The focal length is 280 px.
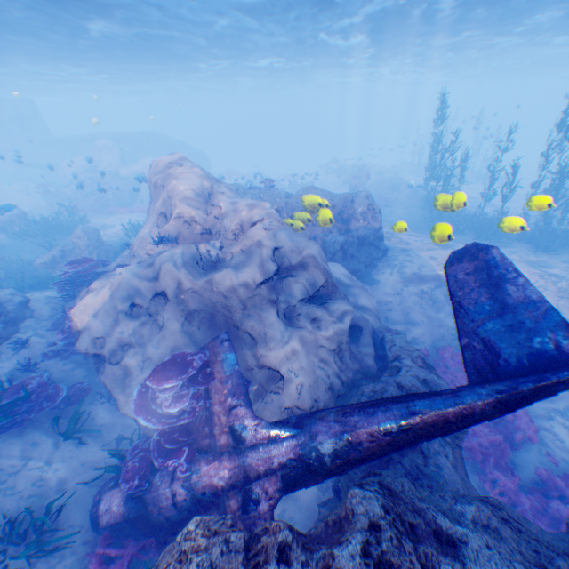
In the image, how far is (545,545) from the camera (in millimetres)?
3543

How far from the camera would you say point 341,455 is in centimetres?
434

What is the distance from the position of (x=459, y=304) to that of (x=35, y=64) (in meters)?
41.4

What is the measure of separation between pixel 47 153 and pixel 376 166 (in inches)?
1675

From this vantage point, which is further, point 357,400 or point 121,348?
point 121,348

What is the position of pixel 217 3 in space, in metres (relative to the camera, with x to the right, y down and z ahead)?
(-3.73, -15.62, 15.79)

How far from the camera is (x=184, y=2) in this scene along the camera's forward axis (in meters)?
15.5

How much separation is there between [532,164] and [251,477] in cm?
6105

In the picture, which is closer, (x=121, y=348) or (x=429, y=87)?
(x=121, y=348)

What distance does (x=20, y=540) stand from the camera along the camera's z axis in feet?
18.1

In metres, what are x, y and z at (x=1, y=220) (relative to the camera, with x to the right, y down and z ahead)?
(-19.14, -4.30, 19.23)

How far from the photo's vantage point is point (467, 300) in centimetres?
511

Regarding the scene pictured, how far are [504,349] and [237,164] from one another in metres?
63.6

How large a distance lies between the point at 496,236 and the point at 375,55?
24546mm

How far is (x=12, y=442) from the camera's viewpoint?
7027 mm

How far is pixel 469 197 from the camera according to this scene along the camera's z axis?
2659 centimetres

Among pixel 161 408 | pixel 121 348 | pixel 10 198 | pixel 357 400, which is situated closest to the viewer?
pixel 161 408

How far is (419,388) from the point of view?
5.98 meters

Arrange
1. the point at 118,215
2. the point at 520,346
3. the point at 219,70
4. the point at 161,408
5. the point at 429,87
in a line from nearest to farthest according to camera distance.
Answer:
the point at 520,346, the point at 161,408, the point at 118,215, the point at 219,70, the point at 429,87

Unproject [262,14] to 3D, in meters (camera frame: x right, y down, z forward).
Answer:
(-1.35, -16.75, 17.66)

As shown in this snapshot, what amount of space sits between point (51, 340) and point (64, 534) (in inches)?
246

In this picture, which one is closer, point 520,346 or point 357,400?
point 520,346

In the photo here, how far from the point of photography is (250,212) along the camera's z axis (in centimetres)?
923
